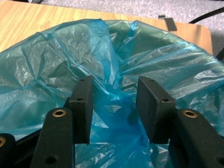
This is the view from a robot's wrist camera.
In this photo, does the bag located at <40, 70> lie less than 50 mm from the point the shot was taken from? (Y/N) N
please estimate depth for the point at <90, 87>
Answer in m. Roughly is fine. 0.09 m
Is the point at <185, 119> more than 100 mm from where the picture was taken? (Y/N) N
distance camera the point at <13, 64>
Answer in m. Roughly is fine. 0.10 m
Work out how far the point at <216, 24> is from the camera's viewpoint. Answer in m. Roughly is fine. 1.19 m
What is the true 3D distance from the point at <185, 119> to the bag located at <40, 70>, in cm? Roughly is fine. 9 cm
